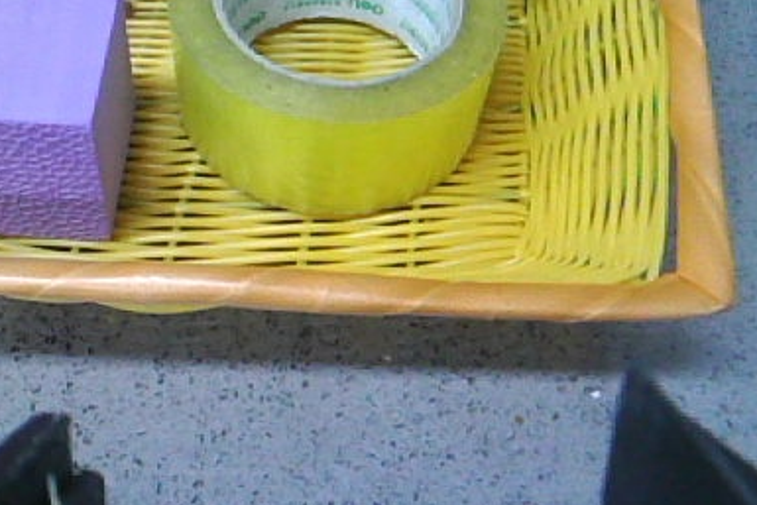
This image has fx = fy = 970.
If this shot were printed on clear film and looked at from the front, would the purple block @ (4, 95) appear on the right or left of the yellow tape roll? Left.
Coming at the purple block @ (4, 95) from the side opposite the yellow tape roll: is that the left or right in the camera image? Left.
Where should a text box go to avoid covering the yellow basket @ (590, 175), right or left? Left.
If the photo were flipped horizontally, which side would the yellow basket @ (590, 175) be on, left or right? Left.
